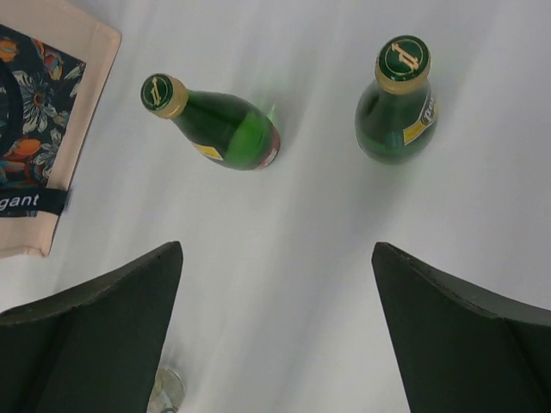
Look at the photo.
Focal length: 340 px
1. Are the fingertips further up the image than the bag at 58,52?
no
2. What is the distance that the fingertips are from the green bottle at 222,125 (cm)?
15.4
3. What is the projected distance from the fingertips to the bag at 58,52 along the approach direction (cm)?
31.9
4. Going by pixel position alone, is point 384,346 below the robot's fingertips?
yes
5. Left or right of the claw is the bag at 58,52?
left
